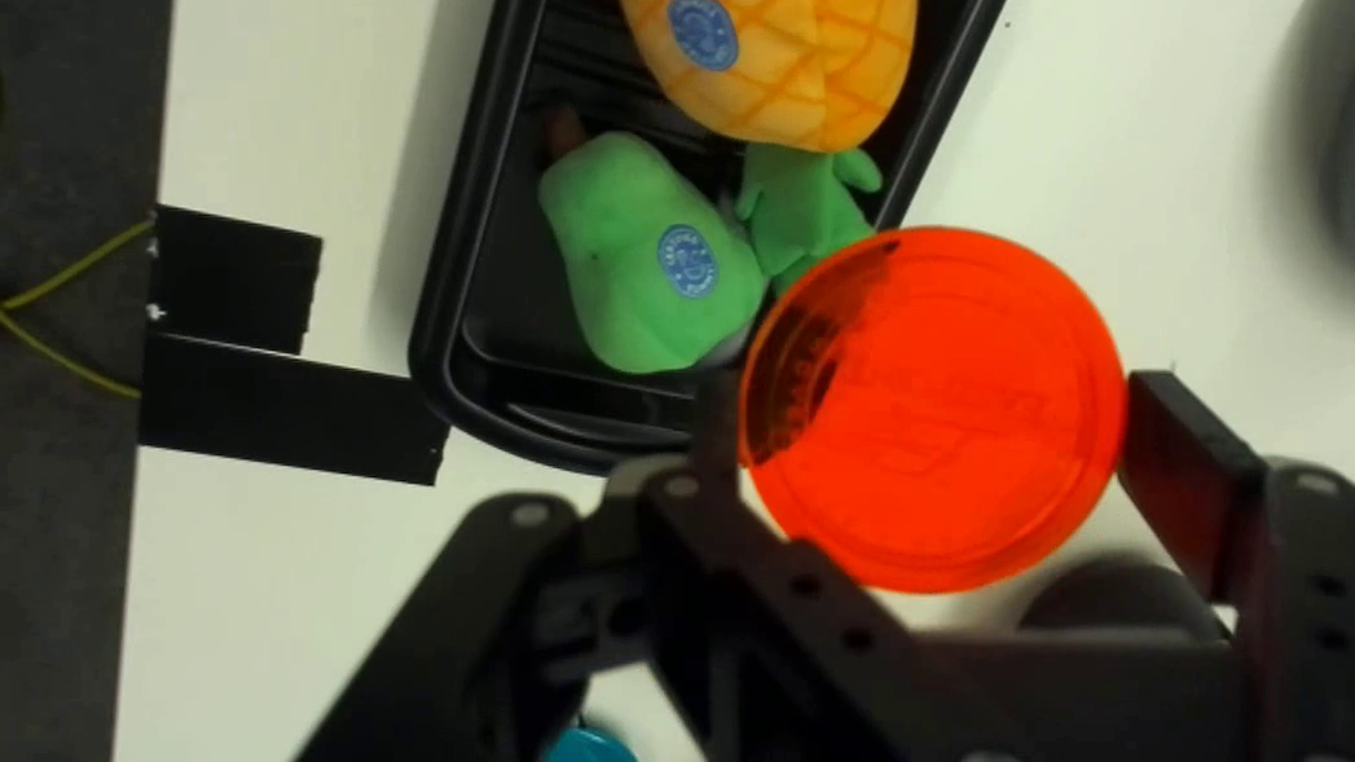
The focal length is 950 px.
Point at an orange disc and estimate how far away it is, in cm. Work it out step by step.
Pixel: (953, 439)
Endpoints: (778, 301), (1089, 514)
Span in pixels = sqrt((1089 - 778)**2 + (514 - 301)**2) = 377 px
Real span ~ 6.4 cm
Depth = focal length * real span / span in pixels = 950 * 6.4 / 377 = 16.1 cm
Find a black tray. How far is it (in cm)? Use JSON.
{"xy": [500, 311], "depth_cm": 35.1}
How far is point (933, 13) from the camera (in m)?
0.312
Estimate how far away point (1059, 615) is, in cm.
49.2
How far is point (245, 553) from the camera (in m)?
0.385
